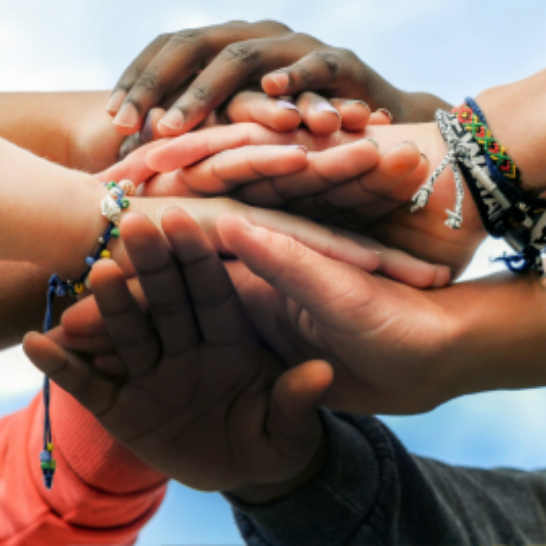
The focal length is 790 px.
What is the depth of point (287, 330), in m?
0.407
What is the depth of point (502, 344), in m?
0.391
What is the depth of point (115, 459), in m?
0.530
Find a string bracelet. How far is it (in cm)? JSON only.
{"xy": [76, 287], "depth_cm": 39.4}
